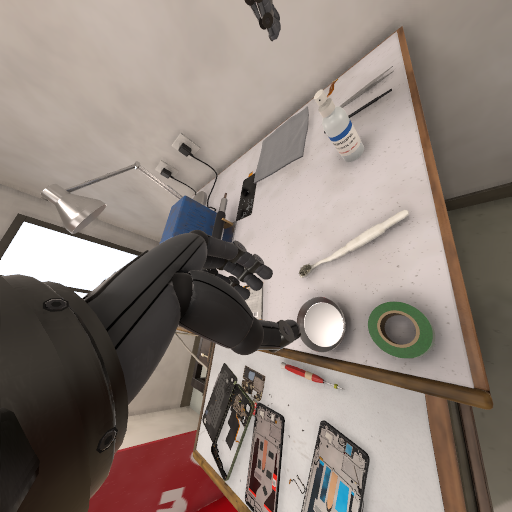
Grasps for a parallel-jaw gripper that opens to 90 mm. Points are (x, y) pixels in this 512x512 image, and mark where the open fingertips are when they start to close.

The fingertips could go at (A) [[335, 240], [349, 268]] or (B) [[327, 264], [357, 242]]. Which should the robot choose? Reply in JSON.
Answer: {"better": "A", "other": "too_narrow"}

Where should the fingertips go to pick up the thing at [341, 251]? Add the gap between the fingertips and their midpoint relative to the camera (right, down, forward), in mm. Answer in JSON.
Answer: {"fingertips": [[342, 242], [350, 259]], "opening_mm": 35, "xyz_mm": [148, -9, 319]}

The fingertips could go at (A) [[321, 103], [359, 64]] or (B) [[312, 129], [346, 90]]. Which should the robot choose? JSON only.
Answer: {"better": "B", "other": "misses"}

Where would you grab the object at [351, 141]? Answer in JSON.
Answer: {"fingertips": [[313, 125], [345, 95]]}

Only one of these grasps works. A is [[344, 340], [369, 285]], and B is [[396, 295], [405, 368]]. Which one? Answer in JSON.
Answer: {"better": "B", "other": "misses"}

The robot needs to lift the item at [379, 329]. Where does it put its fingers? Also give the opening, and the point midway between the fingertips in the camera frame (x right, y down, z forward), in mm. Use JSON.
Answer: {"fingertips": [[390, 363], [410, 296]], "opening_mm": 84, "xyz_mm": [175, 89, 235]}

